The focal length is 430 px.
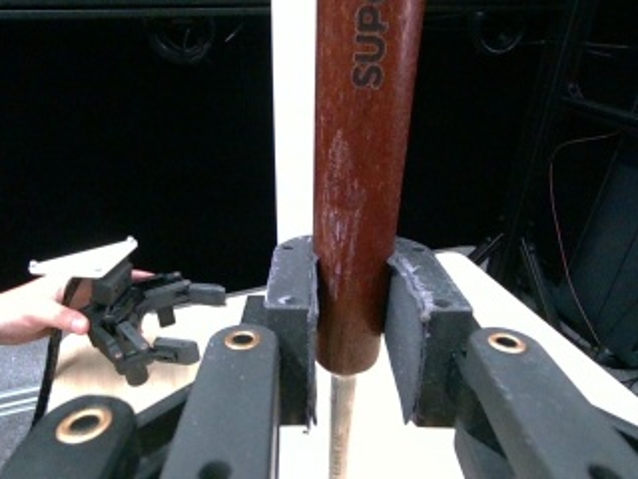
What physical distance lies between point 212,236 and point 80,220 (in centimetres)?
30.9

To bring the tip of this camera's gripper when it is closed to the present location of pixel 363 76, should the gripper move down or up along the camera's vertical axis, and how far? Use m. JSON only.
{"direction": "up", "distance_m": 0.033}

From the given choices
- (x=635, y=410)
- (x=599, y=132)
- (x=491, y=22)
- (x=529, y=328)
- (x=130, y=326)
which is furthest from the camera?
(x=599, y=132)

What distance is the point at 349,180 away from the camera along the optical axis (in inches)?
3.04

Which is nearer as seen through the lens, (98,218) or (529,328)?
(529,328)

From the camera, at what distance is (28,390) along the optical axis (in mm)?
1170

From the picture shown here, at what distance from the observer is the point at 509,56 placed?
120.5 cm

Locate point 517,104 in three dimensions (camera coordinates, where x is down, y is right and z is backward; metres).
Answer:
(-0.399, 0.588, -1.297)

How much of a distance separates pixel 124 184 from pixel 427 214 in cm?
88.8

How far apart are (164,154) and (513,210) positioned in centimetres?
102.2

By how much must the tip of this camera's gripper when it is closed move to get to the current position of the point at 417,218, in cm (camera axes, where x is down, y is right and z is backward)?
(-7.3, 30.5, -126.8)

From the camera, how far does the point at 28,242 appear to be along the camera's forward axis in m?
0.97

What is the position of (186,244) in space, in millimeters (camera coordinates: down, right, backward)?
(13, -342, -1106)

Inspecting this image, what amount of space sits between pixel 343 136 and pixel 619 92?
1.40m

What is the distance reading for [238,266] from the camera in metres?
1.19

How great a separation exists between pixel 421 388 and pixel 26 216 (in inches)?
43.46

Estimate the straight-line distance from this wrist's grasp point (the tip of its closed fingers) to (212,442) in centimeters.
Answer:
6.9

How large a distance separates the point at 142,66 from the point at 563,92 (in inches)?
40.92

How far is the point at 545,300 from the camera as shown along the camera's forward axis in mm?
1373

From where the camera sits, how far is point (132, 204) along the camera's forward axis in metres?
1.01

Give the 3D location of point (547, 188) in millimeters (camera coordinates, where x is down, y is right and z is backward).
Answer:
(-162, 724, -1393)

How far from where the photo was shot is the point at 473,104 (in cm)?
124.5

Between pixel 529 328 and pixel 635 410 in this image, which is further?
pixel 529 328

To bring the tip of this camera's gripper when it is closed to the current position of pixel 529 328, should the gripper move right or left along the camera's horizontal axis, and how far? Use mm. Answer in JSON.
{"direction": "right", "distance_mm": 263}

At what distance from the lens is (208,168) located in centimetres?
103.0

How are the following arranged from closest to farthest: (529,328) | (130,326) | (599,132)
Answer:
1. (130,326)
2. (529,328)
3. (599,132)

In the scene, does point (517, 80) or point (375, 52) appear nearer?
point (375, 52)
